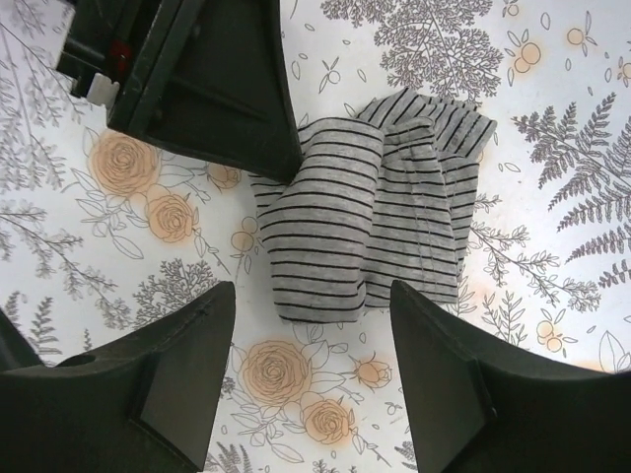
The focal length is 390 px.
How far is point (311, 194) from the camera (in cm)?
17.8
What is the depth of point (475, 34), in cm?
20.4
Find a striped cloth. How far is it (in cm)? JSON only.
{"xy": [373, 212], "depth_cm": 19.5}
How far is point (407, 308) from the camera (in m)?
0.121
